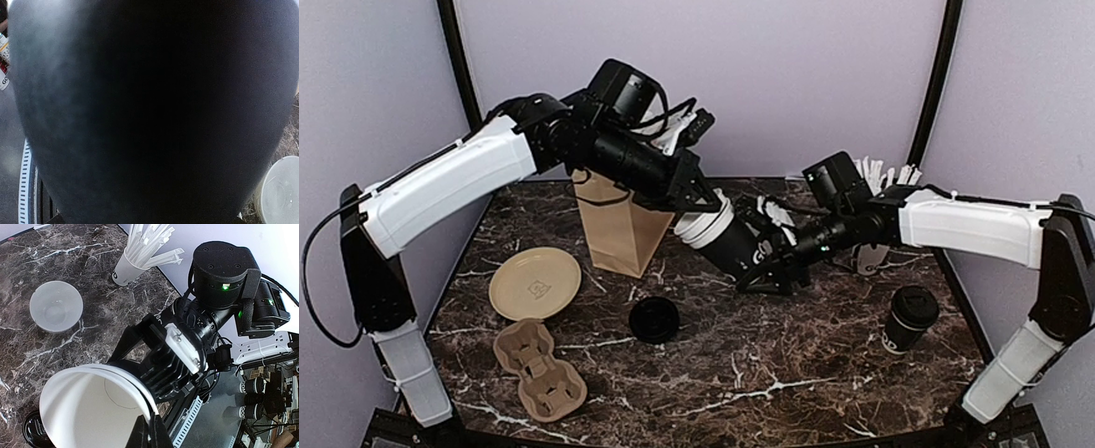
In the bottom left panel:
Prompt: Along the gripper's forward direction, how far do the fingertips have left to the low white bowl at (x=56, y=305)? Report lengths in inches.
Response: Around 10.7in to go.

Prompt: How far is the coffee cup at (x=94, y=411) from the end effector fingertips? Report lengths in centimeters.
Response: The coffee cup at (x=94, y=411) is 5.6cm away.

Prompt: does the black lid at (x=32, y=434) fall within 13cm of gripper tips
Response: no

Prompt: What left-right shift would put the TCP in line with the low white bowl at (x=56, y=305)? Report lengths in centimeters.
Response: Roughly 21.4cm to the left for the low white bowl at (x=56, y=305).

